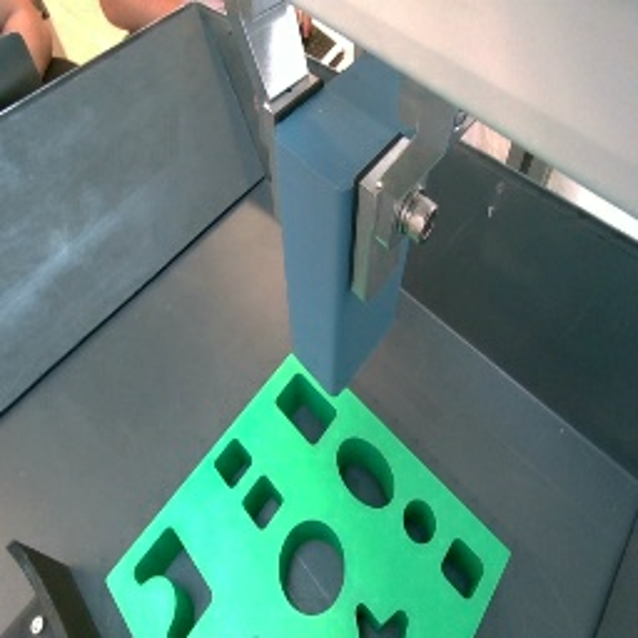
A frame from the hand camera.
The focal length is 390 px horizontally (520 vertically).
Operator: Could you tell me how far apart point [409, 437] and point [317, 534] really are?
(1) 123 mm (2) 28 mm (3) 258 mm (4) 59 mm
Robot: (1) 123 mm
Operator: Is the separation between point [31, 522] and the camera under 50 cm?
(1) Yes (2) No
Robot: (1) Yes
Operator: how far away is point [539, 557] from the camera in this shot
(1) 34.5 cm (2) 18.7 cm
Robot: (1) 34.5 cm
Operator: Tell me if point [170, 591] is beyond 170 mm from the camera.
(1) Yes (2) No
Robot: (1) Yes
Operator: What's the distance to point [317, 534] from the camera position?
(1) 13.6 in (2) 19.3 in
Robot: (1) 13.6 in
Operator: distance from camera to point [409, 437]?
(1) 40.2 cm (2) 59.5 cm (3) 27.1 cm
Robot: (1) 40.2 cm
